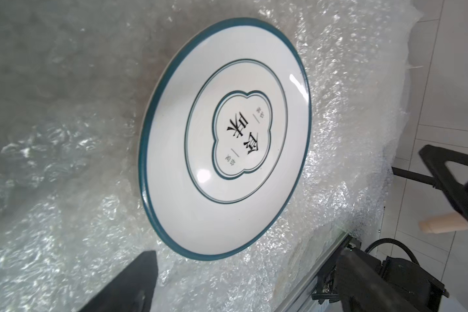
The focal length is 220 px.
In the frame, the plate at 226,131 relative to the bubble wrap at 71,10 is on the right.
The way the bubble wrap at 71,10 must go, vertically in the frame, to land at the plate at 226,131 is down.
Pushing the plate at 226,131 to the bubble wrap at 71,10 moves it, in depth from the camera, closer
